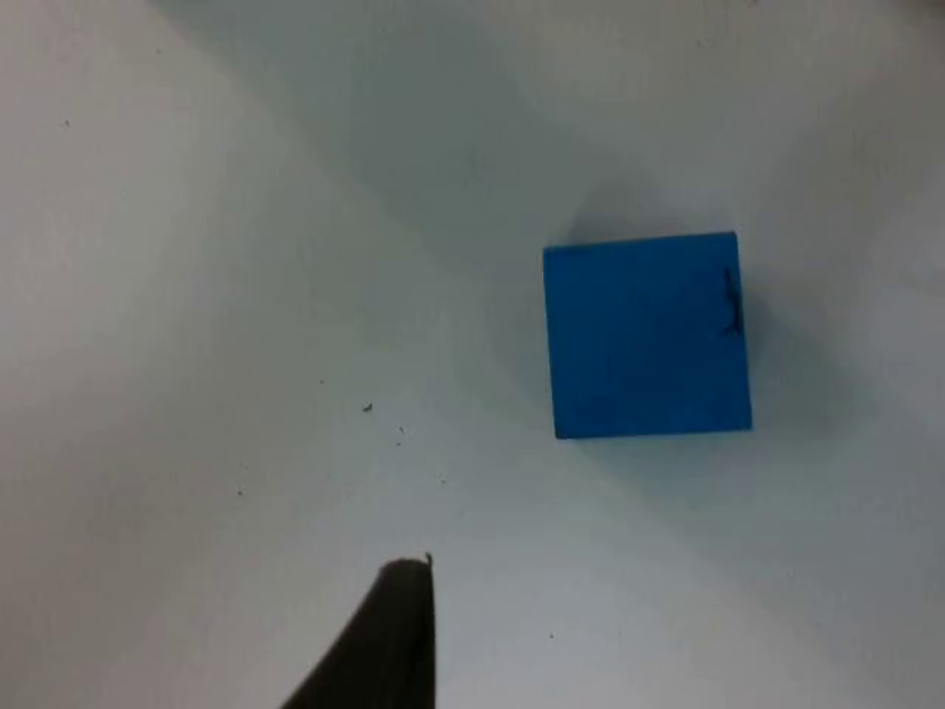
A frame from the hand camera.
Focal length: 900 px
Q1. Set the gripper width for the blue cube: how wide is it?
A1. 4.7 cm

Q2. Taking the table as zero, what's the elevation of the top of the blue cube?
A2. 5.0 cm

